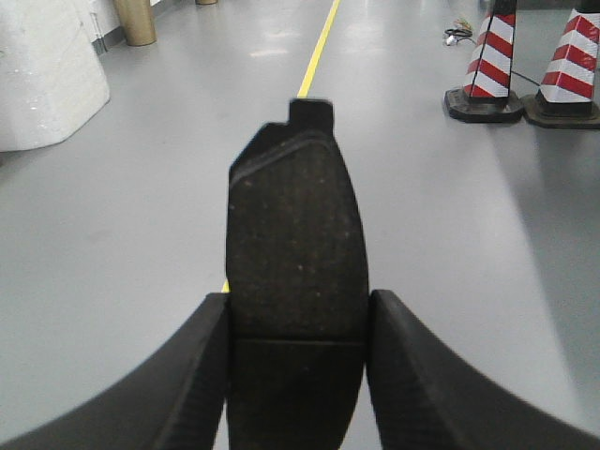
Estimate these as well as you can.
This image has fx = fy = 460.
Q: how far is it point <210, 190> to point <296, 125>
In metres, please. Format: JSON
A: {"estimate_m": 1.902}
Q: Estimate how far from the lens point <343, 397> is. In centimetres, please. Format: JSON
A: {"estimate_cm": 17.9}
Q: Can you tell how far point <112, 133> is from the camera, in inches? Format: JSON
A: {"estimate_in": 99.8}
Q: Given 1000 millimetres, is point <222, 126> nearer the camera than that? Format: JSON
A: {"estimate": false}
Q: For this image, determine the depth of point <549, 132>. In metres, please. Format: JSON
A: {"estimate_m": 2.297}
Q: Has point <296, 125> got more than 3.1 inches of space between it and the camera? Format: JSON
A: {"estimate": true}
